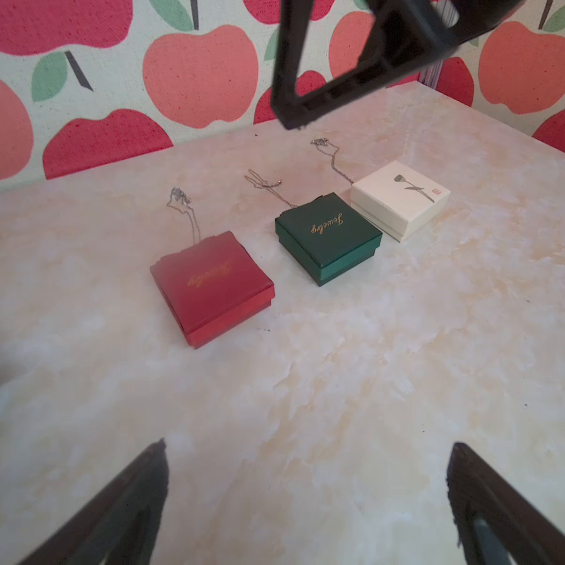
- Check whether the white box at x=399, y=198 sits less than 60 cm away from the jaw tips.
A. Yes
B. No
- A
- Is the separation between the red box at x=213, y=285 and the tool tip below 9.9 cm?
A. No
B. Yes
- A
- find the forward offset of the green box at x=330, y=238 from the fingertips along the tool axis
A. 24.7 cm
B. 15.2 cm
C. 9.3 cm
- A
- teleop check: sideways distance from claw to the green box at x=330, y=238?
A. right 2.1 cm
B. left 2.1 cm
- A
